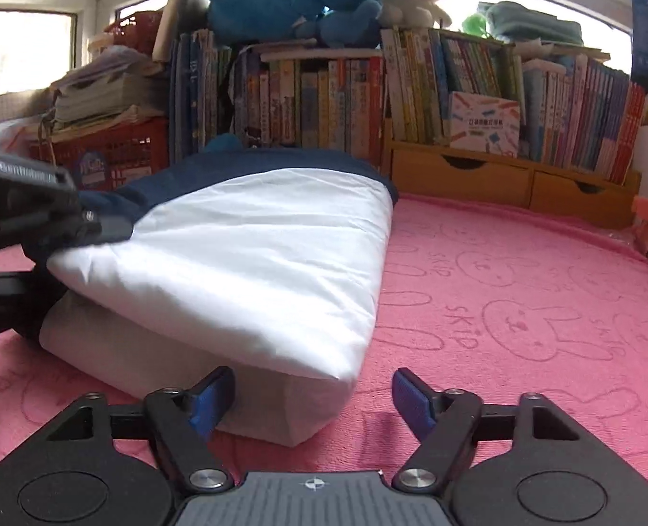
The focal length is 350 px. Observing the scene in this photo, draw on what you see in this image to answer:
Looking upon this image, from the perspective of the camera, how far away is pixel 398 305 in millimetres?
253

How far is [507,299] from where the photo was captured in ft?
0.862

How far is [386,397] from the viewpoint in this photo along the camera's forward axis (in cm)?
16.8

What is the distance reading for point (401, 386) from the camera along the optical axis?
12.0 centimetres

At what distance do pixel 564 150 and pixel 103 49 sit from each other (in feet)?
2.763

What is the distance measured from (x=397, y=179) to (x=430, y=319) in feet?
1.170

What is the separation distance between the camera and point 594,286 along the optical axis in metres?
0.293

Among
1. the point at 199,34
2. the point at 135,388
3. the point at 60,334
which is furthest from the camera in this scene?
the point at 199,34

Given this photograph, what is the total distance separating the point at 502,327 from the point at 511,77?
515mm

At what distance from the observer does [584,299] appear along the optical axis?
0.870 feet

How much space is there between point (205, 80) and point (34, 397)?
1.764 ft

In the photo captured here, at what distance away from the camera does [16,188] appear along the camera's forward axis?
108 mm

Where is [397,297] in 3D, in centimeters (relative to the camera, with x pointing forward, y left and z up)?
(26.3, -5.5, -2.5)

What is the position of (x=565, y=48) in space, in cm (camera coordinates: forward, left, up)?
(44.3, -43.4, 39.7)

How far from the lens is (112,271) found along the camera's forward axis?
0.427ft

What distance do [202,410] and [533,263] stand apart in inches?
14.23

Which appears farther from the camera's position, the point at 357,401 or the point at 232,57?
the point at 232,57

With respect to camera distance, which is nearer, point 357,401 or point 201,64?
point 357,401

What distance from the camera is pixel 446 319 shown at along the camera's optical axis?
0.236 m

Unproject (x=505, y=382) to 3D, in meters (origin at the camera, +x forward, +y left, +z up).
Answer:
(0.175, -0.104, -0.066)

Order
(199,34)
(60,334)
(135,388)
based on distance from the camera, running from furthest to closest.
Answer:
(199,34) → (60,334) → (135,388)

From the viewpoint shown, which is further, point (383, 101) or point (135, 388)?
point (383, 101)

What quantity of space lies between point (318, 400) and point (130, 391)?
0.305 ft
